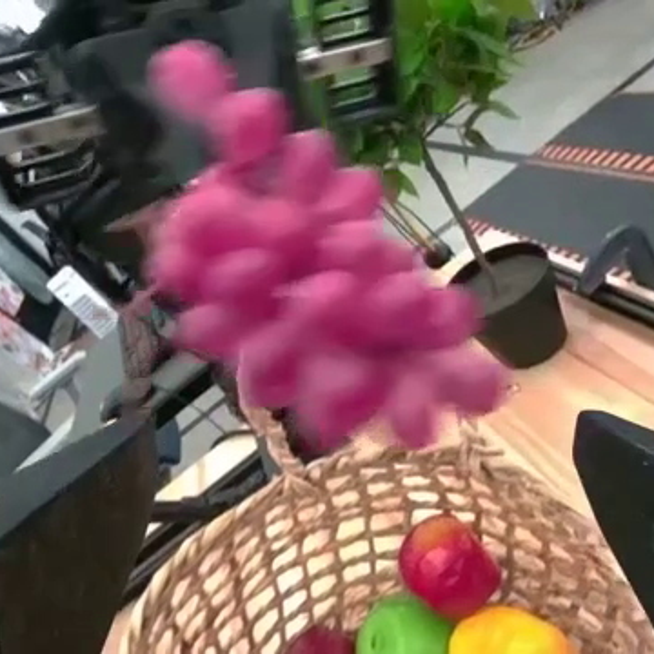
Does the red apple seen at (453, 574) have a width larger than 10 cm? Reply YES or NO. NO
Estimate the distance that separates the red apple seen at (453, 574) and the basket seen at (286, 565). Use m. 0.122 m
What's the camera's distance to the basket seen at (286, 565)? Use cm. 42.1 cm
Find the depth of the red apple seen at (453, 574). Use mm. 368 mm
